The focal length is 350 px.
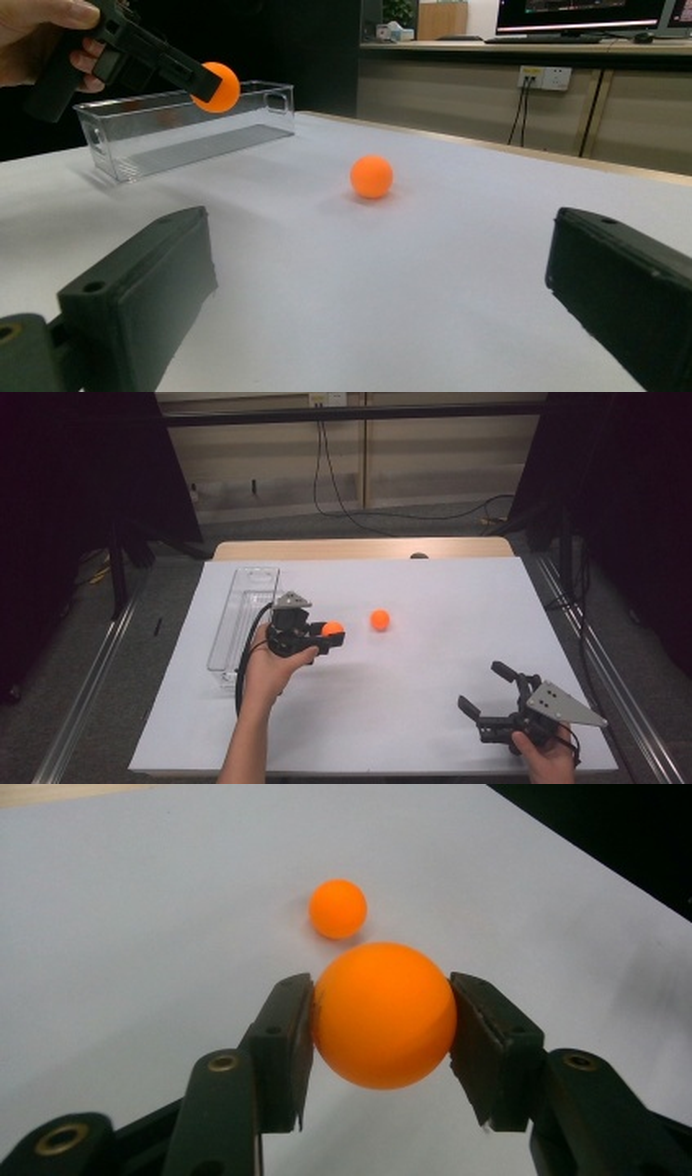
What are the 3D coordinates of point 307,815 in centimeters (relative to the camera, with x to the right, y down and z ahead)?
(-3.4, -15.2, 32.7)

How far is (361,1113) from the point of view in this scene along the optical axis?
0.610ft

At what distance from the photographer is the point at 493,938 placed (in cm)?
29.7

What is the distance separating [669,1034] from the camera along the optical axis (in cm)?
28.9

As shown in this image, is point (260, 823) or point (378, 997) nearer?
point (378, 997)

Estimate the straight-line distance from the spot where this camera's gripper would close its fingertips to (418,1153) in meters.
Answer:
0.112

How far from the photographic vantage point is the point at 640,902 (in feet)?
1.329

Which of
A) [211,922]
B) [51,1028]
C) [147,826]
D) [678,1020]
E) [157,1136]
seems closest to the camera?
[157,1136]

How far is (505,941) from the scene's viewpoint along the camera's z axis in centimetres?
29.9

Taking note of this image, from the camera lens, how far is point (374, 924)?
0.270 meters

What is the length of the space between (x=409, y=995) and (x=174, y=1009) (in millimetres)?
160

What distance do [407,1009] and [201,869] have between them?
234 millimetres

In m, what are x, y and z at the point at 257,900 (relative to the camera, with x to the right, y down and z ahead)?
(-0.062, -0.056, 0.252)

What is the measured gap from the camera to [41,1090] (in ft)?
0.507

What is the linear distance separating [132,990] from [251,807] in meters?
0.202

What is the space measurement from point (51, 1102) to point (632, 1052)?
1.194 feet

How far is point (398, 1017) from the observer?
7.0 cm

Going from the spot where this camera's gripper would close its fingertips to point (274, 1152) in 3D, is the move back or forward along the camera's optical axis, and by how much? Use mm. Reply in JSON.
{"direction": "forward", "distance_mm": 52}

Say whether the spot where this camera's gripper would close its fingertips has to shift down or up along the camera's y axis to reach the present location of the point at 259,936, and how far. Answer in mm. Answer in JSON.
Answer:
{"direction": "up", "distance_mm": 35}

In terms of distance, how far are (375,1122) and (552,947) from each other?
0.767 feet

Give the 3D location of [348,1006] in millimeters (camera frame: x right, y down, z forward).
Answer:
(1, 6, 73)

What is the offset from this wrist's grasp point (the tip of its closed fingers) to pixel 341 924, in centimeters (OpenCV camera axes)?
(-1.2, -4.3, 11.7)

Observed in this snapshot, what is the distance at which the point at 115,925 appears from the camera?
21.1 centimetres

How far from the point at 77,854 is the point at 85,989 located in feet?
0.354

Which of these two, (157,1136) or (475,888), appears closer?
(157,1136)

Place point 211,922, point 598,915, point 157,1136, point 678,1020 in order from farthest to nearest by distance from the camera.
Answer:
point 598,915, point 678,1020, point 211,922, point 157,1136

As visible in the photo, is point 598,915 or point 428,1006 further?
point 598,915
